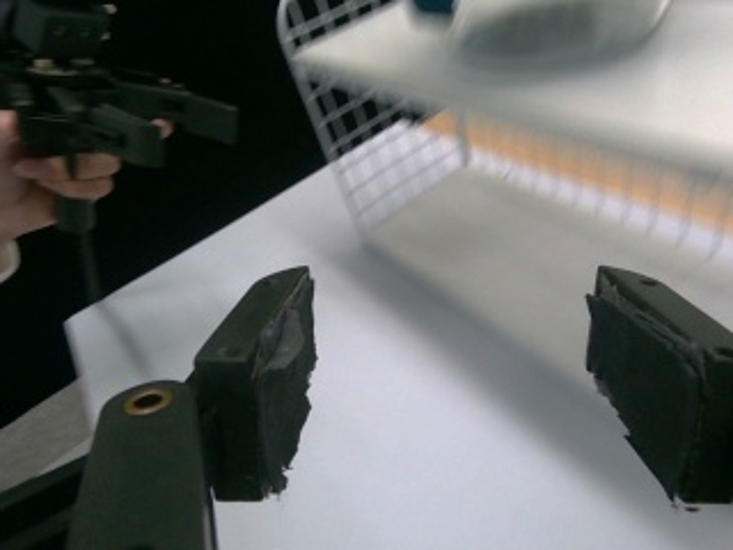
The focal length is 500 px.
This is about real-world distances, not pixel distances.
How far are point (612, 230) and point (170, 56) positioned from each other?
1.088m

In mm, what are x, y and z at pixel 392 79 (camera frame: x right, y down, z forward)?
(17, -122, 310)

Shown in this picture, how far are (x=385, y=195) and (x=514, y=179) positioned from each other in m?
0.146

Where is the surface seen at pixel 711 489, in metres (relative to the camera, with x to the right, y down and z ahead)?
(0.051, 0.032, 0.069)

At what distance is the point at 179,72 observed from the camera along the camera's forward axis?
1.180 m

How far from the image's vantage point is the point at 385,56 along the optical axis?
1.117 feet

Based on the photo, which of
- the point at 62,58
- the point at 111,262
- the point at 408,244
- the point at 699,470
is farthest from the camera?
the point at 111,262

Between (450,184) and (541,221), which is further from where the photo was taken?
(450,184)

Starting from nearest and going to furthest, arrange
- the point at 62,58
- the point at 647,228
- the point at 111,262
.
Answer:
the point at 62,58, the point at 647,228, the point at 111,262

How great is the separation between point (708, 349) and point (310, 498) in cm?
32.1

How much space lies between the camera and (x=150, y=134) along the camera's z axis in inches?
10.82

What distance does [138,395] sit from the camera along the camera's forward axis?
0.233 ft

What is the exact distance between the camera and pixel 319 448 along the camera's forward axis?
0.368 meters

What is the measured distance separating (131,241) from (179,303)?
87.8cm

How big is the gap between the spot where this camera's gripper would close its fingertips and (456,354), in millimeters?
288

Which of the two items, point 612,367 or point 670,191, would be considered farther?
point 670,191

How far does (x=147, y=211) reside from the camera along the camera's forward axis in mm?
1303

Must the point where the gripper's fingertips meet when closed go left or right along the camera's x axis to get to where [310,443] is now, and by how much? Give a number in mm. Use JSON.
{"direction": "left", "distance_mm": 59}

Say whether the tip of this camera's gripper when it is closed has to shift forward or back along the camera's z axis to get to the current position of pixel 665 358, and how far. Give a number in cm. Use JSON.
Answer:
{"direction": "back", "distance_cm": 3.7}

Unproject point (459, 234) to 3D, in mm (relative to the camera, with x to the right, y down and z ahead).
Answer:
(90, -39, 476)

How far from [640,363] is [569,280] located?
33.0cm

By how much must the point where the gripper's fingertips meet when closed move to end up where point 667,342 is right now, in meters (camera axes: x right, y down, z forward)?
(0.028, 0.002, -0.038)

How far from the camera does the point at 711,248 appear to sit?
36.7 cm

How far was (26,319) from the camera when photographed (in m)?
1.319

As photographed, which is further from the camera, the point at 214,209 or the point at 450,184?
the point at 214,209

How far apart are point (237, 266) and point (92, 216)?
203mm

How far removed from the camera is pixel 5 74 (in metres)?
0.314
